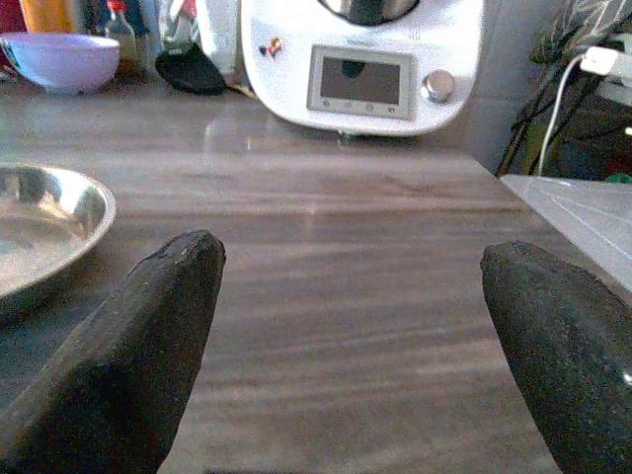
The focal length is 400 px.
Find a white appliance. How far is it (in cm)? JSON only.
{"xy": [393, 78], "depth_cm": 46.2}
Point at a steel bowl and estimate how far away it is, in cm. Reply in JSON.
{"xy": [57, 211], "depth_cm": 23.1}
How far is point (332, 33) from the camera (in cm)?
47.2
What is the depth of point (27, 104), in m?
0.477
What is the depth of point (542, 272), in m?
0.079
